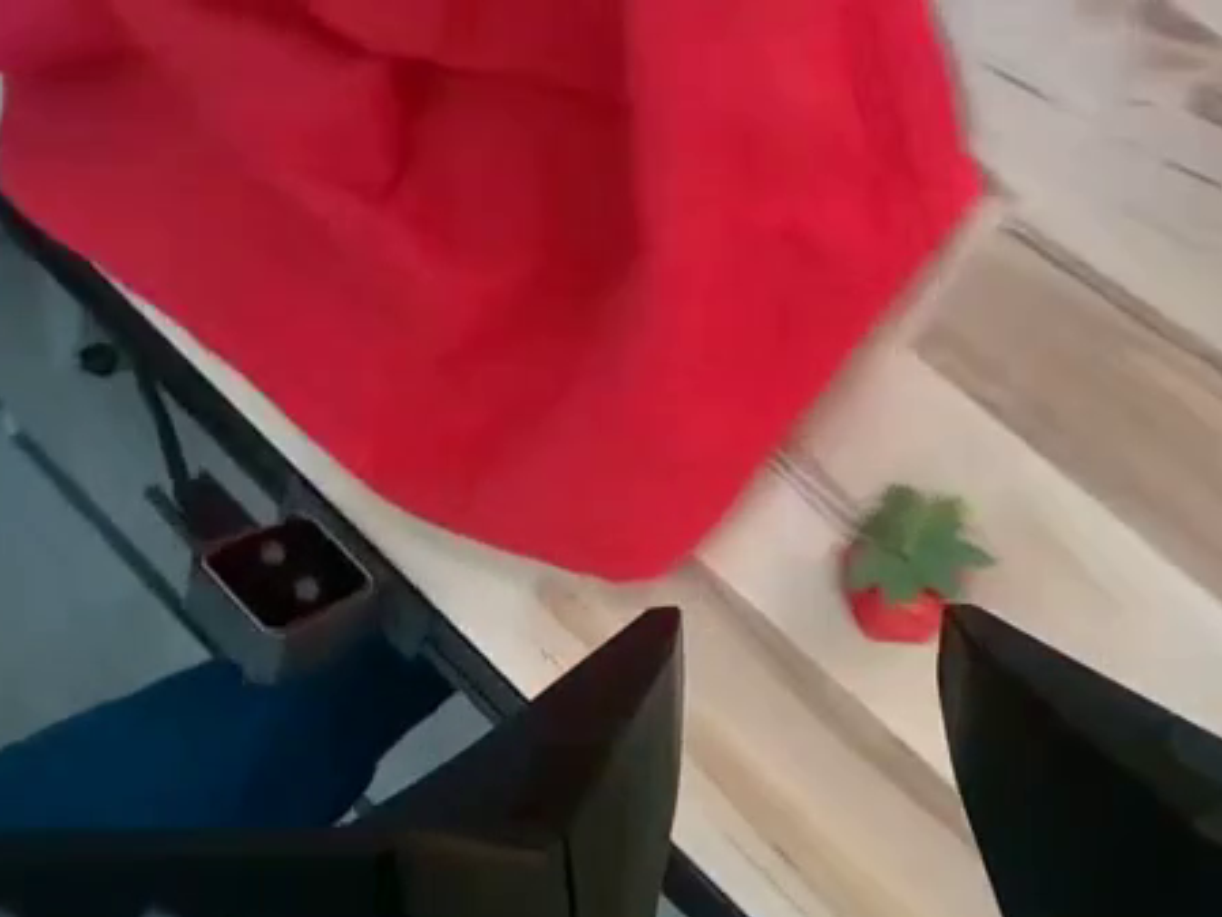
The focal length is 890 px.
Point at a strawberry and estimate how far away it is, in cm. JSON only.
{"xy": [913, 556], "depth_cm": 20.6}
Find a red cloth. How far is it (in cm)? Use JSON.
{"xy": [537, 227], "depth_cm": 24.7}
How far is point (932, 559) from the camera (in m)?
0.206
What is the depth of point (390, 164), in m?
0.260
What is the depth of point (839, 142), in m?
0.190
